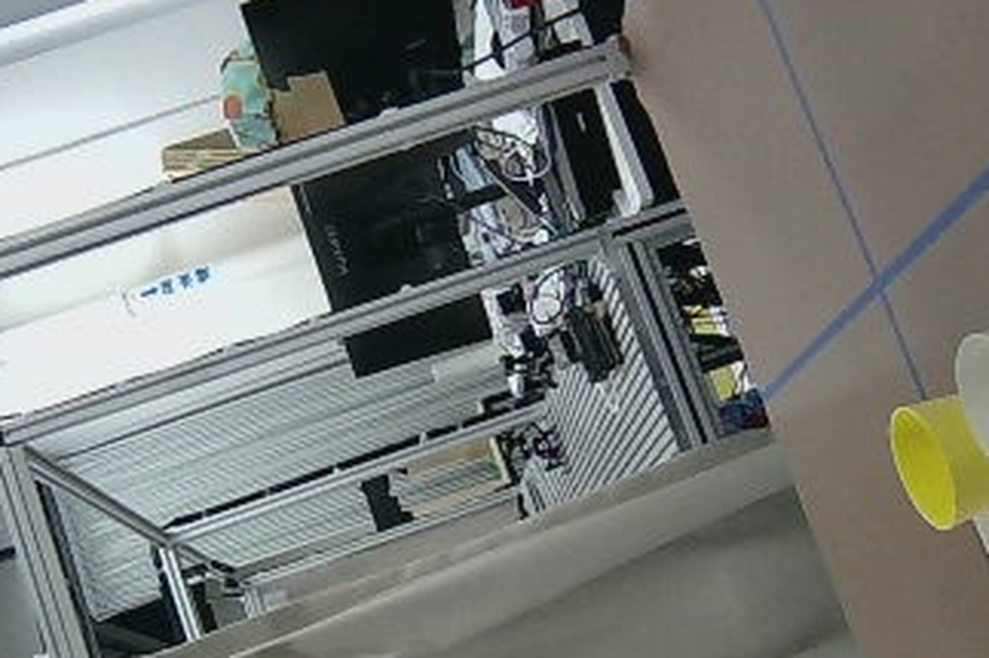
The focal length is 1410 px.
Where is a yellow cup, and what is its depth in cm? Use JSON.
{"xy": [947, 475], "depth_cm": 80.5}
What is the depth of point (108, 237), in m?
1.437
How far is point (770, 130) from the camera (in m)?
1.138
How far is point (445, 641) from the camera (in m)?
1.977
